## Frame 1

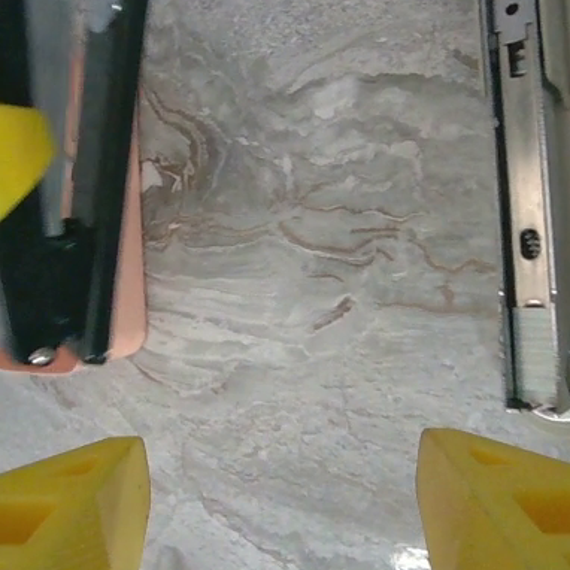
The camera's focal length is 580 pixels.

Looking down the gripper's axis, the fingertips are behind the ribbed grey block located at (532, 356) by 7 centimetres.
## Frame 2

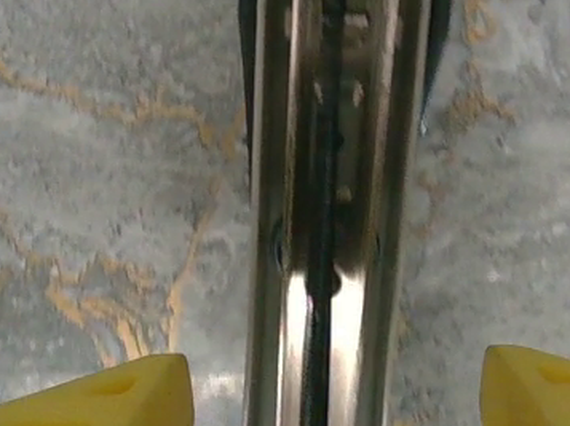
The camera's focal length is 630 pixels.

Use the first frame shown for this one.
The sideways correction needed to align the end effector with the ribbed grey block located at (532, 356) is 7 centimetres to the right.
